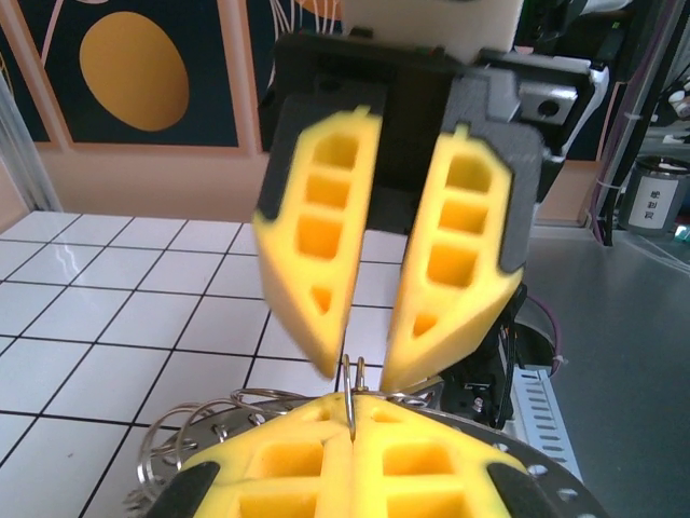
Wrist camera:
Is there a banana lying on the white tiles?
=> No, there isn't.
Which of these is closer to the viewer: pixel (x=128, y=121) or pixel (x=386, y=454)?
=> pixel (x=386, y=454)
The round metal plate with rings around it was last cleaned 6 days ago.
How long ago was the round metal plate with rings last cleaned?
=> It was last cleaned 6 days ago.
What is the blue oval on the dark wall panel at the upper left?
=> The oval on that panel is golden-orange rather than blue, and it looks like part of a wall decoration.
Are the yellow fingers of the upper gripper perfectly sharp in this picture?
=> No, they look a little soft and blurred.
